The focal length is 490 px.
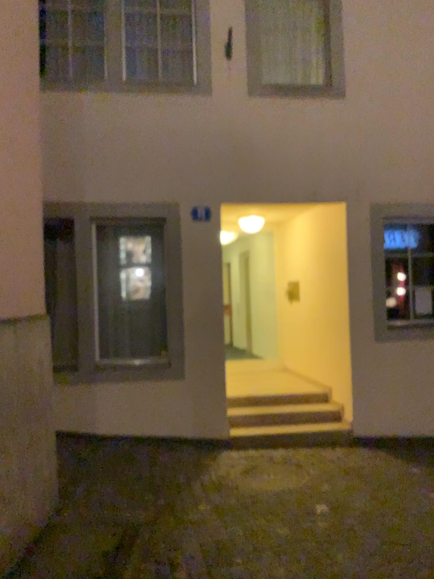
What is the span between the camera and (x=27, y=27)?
3299mm

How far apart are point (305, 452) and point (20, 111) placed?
4020 mm

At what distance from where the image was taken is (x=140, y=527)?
130 inches

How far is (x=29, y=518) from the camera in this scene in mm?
3051

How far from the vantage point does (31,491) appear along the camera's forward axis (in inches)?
122

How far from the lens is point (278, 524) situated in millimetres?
3318

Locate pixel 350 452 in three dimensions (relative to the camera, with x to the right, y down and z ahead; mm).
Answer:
(1378, 1734, 4988)

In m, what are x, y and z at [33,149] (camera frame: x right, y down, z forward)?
(-1.20, -0.88, 3.21)

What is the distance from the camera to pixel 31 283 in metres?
3.15

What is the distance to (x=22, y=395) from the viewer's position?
9.78 feet

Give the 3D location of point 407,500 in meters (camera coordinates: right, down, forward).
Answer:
(1.49, 1.69, 3.81)

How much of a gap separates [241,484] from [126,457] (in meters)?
1.23

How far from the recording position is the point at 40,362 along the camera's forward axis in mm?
3332

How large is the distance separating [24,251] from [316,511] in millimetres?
2740

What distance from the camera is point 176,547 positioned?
9.92 feet
